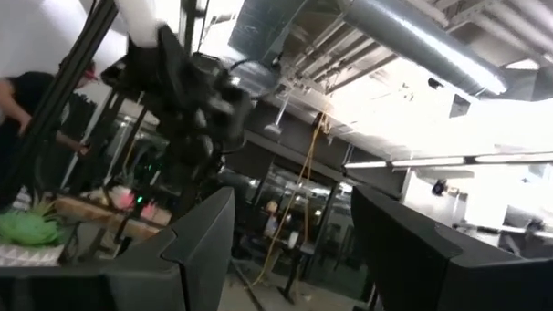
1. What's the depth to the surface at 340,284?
469 cm.
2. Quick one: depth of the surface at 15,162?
61 cm.
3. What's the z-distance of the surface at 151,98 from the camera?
33 cm.
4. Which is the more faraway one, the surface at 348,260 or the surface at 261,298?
The surface at 348,260.
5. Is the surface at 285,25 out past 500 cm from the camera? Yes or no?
No.
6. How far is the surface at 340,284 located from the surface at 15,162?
480 cm.
